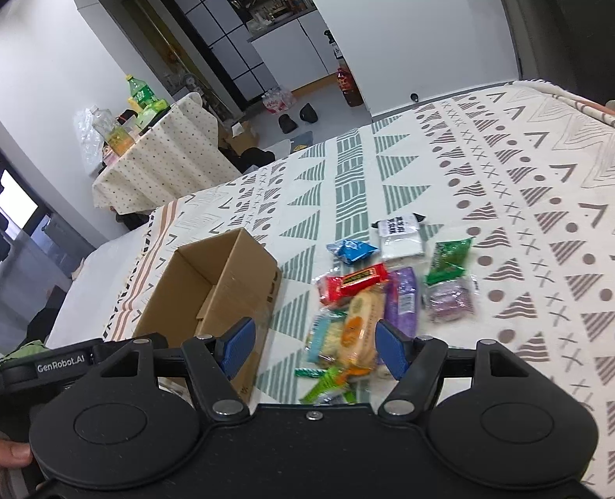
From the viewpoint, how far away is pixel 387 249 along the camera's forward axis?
33.4cm

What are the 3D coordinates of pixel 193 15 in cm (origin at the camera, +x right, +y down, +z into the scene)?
(-127.9, -259.7, 225.4)

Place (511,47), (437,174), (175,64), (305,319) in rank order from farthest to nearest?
1. (175,64)
2. (511,47)
3. (437,174)
4. (305,319)

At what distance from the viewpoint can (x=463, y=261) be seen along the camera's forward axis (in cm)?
27.3

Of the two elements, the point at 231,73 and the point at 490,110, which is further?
the point at 231,73

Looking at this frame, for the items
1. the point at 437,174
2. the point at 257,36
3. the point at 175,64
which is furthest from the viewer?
the point at 175,64

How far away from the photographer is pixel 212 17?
229.1 centimetres

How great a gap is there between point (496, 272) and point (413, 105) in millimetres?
1387

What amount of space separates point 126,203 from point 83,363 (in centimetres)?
98.8

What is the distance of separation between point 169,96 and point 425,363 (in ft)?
6.877

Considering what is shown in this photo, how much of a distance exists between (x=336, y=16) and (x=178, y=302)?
4.557 ft

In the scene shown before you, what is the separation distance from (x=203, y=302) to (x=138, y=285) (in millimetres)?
358

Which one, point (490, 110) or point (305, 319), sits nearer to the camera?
point (305, 319)

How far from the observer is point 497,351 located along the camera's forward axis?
7.3 centimetres

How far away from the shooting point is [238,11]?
7.276ft

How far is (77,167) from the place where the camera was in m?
1.362

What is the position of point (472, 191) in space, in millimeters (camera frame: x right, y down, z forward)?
(220, -78, 341)

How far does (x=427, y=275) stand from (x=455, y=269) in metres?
0.043

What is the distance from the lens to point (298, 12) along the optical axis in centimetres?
206.8

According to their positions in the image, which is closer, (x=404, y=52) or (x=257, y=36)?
(x=404, y=52)

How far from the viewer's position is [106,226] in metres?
1.541

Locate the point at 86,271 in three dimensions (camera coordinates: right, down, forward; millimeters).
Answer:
(-1049, 100, 1085)

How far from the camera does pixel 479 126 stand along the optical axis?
0.402 meters
